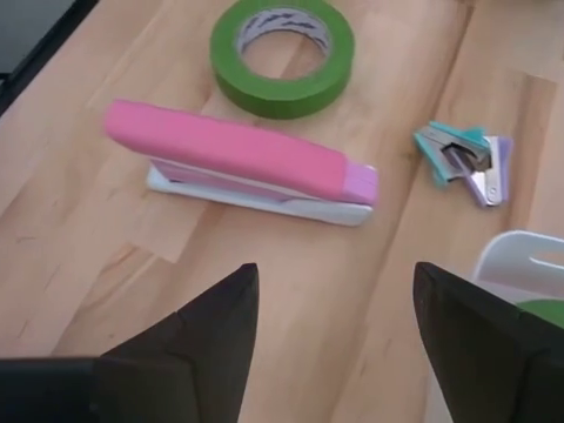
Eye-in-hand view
- Should the end effector go left or right so it's aligned with the loose tape roll seen at (x=282, y=53)?
= left
- How far ahead along the tool axis is the remover seen at (x=465, y=153) from the TCP (cm)? Roughly is fine. Digits only.
= 19
- For this image, determine the depth of the pink stapler seen at (x=243, y=165). Use cm. Roughly is fine. Digits only.
= 23
- If we only count the gripper's forward direction, how far is the loose tape roll seen at (x=282, y=53) from the fingertips (cm)? Roughly is fine. Digits only.
= 28
- With depth held fixed, what translation aligns the gripper with the pink stapler seen at (x=243, y=165) (cm)? Roughly is fine. Digits only. Count right and down as positive.
= (-5, +0)
